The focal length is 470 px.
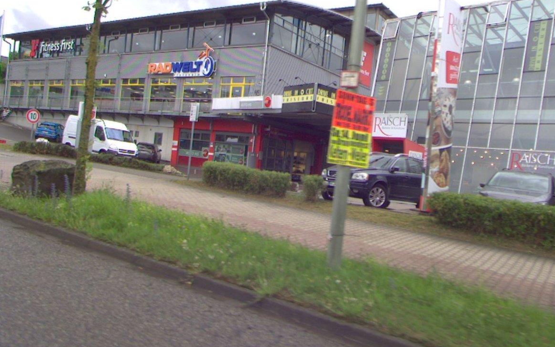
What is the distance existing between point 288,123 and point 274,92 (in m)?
2.48

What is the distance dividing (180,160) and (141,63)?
9853 millimetres

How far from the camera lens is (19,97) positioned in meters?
51.2

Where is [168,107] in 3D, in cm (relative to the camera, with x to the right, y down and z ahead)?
(-845, -494, 3735)

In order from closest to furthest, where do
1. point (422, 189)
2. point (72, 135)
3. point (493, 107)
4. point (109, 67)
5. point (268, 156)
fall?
point (422, 189)
point (493, 107)
point (72, 135)
point (268, 156)
point (109, 67)

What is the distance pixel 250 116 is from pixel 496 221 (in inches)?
911

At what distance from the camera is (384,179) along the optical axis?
43.5ft

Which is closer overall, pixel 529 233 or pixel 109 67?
pixel 529 233

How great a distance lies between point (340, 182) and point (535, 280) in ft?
12.1

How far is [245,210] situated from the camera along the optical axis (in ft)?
36.5

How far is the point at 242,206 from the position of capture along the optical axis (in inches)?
453

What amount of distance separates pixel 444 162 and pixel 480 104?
43.5 feet

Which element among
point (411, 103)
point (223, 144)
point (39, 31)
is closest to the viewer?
point (411, 103)

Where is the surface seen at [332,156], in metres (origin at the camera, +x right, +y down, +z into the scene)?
(0.66, -0.20, 5.58)

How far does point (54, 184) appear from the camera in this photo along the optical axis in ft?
28.6

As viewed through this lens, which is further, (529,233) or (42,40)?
(42,40)

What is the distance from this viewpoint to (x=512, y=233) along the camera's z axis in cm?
992

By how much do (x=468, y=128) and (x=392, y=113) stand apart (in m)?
5.55

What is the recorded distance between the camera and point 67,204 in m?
8.06

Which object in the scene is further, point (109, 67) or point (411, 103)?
point (109, 67)

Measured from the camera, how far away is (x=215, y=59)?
36.6 m

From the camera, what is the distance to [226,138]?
35936 millimetres

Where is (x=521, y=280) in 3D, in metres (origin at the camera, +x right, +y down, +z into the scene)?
(3.66, 1.54, 6.89)
